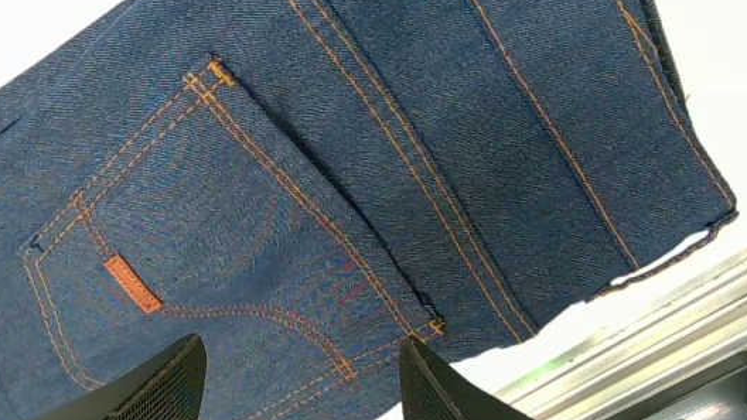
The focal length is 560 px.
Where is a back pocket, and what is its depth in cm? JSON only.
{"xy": [225, 251], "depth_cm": 23.4}
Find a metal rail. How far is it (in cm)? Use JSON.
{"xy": [634, 335], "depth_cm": 27.0}
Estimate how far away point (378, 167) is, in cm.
21.3
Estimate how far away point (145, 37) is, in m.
0.196
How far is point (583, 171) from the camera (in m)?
0.203
